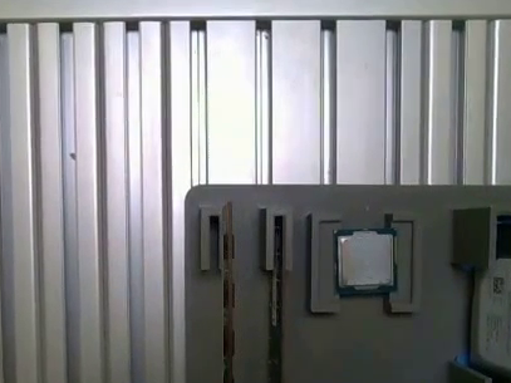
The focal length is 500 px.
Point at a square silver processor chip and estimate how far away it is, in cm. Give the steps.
Position in the image: (365, 251)
Edges: (365, 230), (367, 293)
Span in the image = √((367 - 365)² + (293 - 230)²) = 63 px
True span ≈ 3.6 cm
Depth = focal length · true span / span in the image = 500 · 3.6 / 63 = 28.6 cm
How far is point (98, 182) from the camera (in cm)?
30.0
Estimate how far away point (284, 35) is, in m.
0.295
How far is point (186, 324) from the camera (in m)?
0.300
